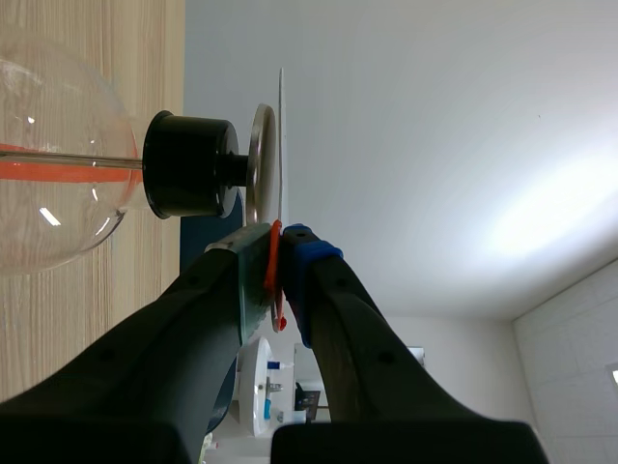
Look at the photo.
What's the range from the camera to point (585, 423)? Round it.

207 centimetres

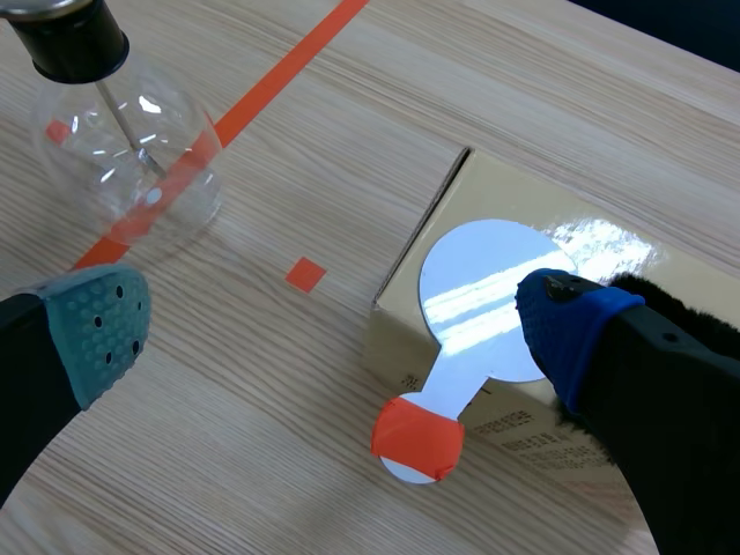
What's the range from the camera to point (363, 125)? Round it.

35 centimetres

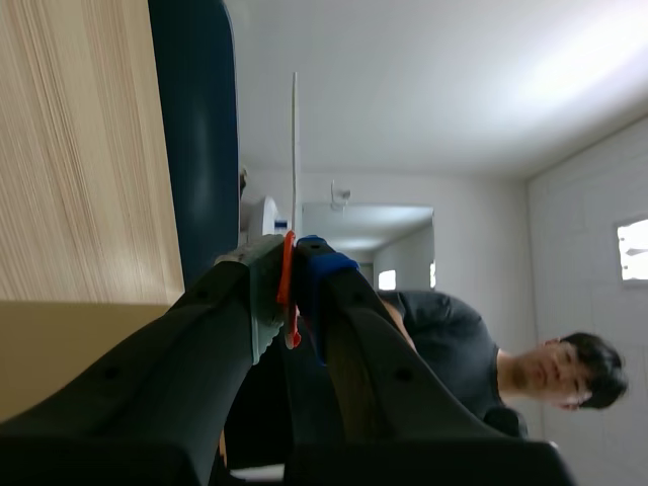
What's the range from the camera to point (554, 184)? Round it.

254 centimetres

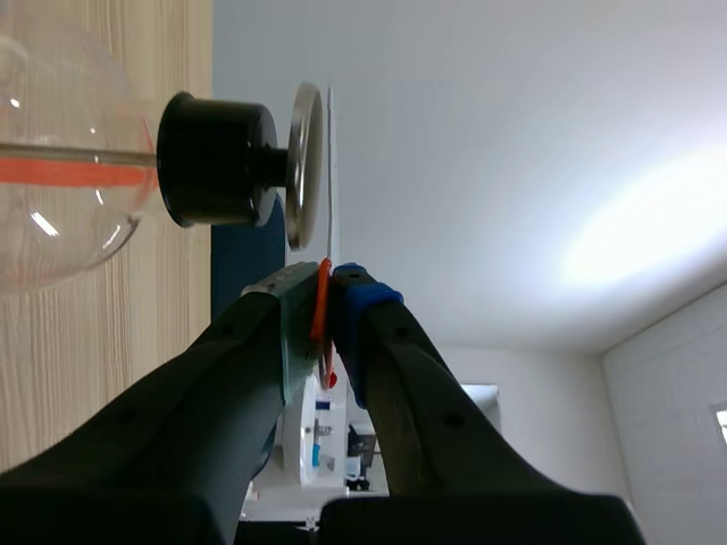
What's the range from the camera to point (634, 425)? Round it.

246 centimetres

